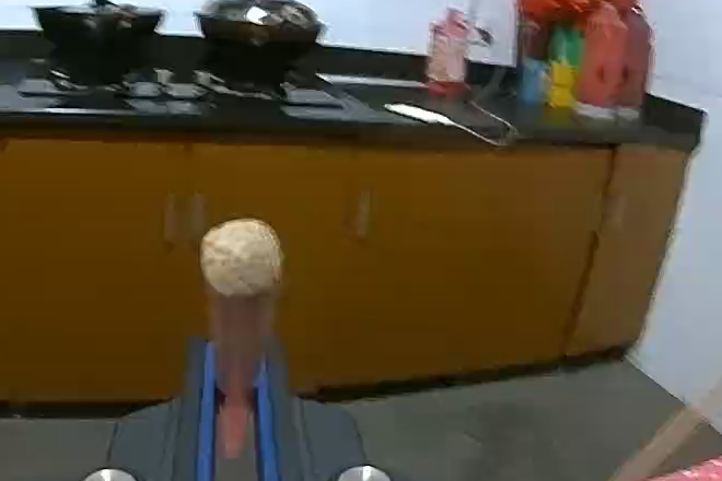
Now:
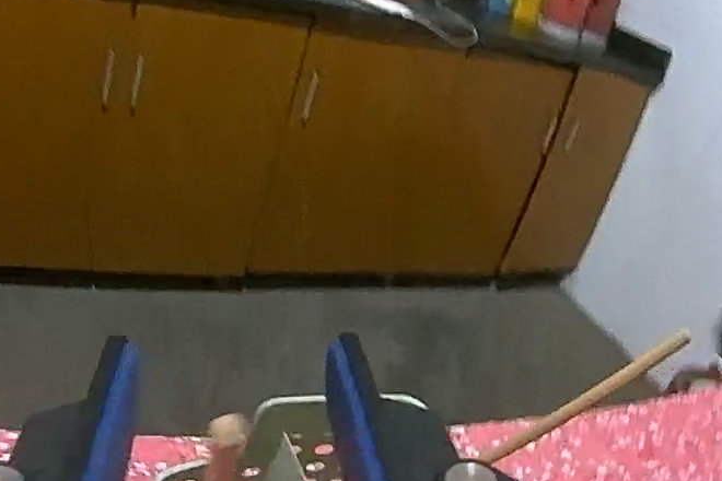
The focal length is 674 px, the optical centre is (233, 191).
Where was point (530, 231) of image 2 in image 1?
[590, 311]
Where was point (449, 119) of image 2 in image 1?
[498, 216]
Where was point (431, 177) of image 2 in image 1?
[487, 274]
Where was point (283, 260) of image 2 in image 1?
[353, 372]
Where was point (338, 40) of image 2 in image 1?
[383, 156]
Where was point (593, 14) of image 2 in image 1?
[625, 90]
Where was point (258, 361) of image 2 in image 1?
hidden
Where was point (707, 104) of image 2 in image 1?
out of view
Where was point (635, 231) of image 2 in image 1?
[691, 293]
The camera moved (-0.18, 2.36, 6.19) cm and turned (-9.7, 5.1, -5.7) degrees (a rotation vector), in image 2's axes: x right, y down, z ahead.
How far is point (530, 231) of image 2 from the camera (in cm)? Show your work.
Match in image 1: (590, 311)
Lens distortion: too large to triangulate
Depth ≈ 181.7 cm
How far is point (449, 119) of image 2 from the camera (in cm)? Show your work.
Match in image 1: (498, 216)
Lens distortion: too large to triangulate
Depth ≈ 154.4 cm
